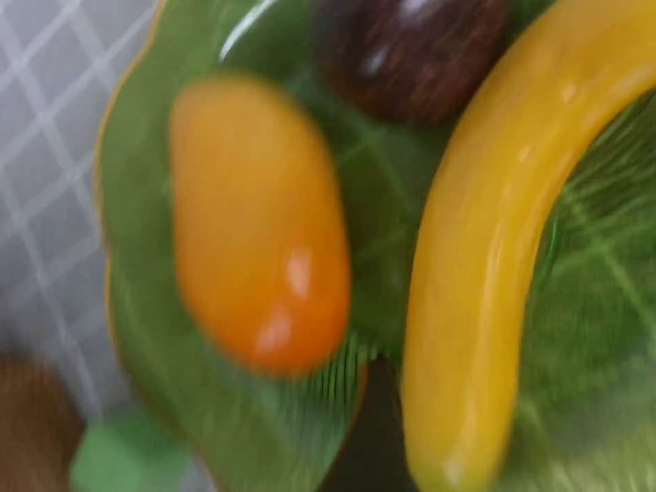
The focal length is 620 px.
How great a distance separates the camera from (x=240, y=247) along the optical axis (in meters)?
0.201

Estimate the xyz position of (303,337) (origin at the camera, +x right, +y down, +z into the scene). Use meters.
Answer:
(-0.008, 0.030, 0.201)

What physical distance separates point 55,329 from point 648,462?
273 mm

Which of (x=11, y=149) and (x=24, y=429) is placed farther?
(x=11, y=149)

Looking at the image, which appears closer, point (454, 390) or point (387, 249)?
point (454, 390)

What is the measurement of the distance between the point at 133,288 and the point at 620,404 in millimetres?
178

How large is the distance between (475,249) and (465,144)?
0.102 feet

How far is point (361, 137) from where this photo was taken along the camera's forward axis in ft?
0.784

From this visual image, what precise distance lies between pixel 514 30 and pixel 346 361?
5.21 inches

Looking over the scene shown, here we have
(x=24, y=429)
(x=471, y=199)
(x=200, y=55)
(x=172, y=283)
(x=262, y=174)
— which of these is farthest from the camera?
(x=24, y=429)

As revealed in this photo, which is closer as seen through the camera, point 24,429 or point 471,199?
point 471,199

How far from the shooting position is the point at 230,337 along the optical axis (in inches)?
8.16

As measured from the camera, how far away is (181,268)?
0.216 m

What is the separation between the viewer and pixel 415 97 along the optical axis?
181 mm

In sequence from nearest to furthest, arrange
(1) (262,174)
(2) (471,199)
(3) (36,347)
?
(2) (471,199)
(1) (262,174)
(3) (36,347)

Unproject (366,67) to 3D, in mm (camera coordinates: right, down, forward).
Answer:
(11, -51, 177)

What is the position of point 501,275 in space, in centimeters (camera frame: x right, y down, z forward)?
(5.0, 0.8, 18.0)

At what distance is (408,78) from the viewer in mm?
176

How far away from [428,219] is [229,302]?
70 mm

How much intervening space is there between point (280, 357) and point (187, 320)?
6.7 cm

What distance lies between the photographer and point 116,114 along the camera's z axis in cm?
24.4

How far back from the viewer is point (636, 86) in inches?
6.35

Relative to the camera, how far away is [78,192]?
12.21 inches
